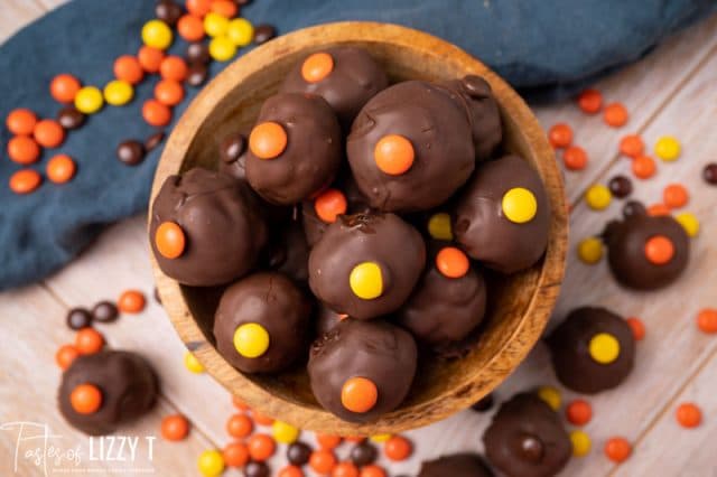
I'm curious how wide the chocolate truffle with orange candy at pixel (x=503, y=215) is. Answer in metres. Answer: approximately 0.037 metres
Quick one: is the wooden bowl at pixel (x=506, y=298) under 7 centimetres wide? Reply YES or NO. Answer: NO
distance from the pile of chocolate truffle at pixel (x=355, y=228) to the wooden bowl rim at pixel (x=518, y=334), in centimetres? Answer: approximately 6.6 centimetres
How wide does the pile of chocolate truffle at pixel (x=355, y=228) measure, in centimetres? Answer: approximately 11.6 centimetres
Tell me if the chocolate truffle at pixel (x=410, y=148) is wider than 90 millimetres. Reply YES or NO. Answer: NO
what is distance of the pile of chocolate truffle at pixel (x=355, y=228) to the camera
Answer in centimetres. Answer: approximately 33.0 centimetres
